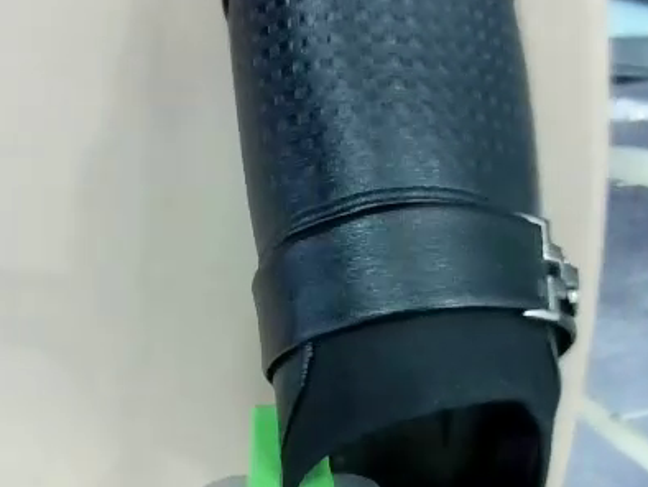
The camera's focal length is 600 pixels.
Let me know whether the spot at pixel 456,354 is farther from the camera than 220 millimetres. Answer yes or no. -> no
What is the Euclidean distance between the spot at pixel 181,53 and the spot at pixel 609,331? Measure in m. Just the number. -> 1.196
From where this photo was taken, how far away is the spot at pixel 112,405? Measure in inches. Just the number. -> 9.2
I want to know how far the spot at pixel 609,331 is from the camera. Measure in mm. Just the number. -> 1161
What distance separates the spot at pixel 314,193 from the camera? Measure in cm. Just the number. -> 11.9
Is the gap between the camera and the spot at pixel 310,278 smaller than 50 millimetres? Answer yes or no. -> no
